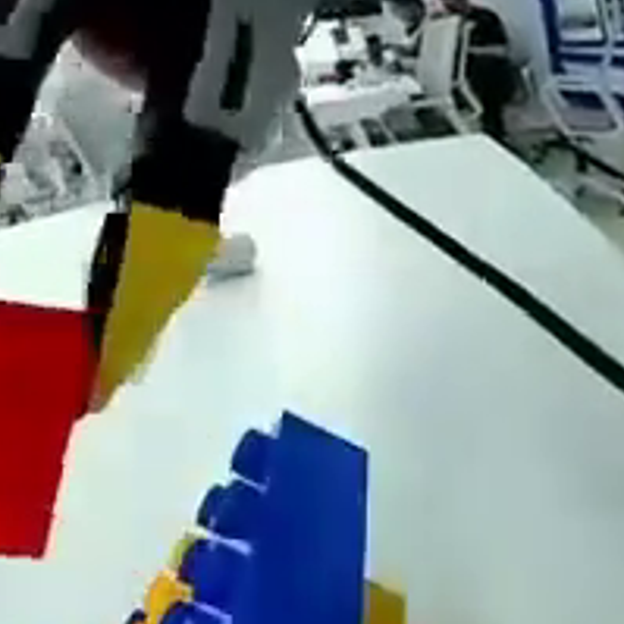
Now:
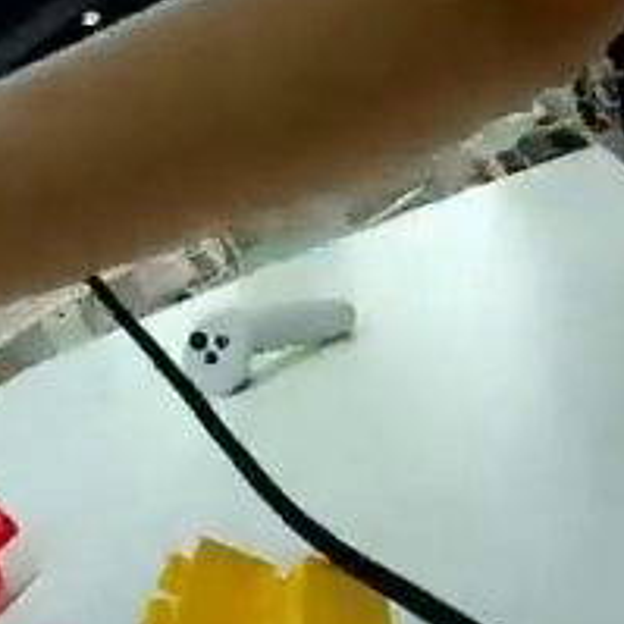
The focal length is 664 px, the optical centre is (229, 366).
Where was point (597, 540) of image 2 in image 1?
[536, 483]
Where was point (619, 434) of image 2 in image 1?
[540, 398]
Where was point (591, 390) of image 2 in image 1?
[507, 357]
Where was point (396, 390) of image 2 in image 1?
[309, 332]
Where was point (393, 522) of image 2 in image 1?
hidden
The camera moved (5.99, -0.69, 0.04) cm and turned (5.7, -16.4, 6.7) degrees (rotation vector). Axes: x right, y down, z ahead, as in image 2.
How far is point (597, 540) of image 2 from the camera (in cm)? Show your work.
Same point in image 1: (536, 483)
Lens distortion: too large to triangulate
Estimated depth ≈ 16.7 cm
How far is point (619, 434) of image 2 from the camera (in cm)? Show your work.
Same point in image 1: (540, 398)
Lens distortion: too large to triangulate
Estimated depth ≈ 20.7 cm
